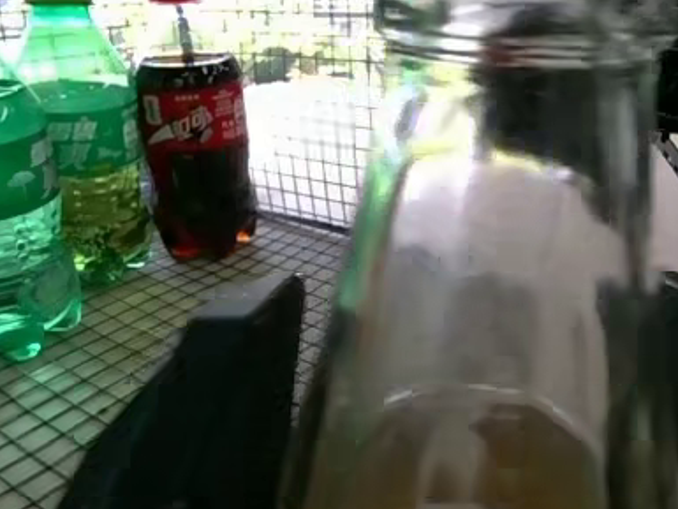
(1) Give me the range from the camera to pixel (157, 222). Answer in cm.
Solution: 41.9
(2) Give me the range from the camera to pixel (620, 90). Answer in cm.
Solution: 7.2
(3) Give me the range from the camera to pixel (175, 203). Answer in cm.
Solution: 40.9
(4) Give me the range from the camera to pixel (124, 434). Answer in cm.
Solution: 6.8
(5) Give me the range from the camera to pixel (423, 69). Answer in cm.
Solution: 7.5
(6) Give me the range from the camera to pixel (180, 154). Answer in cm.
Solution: 39.7
